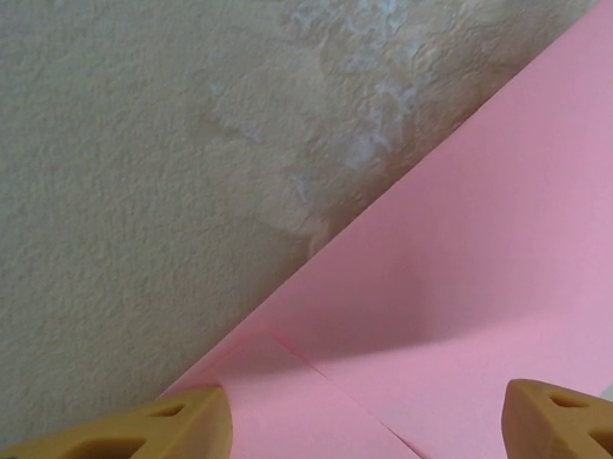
- What forward distance along the gripper's pointing direction separates the fingertips from the paper @ x=550, y=240?
- 36 mm
- Homework: in the wrist camera image, how far above or below the gripper axis is the paper @ x=550, y=240?
- Up 19 mm
- Lateral offset, tool tip to the paper @ x=550, y=240?
- Right 48 mm
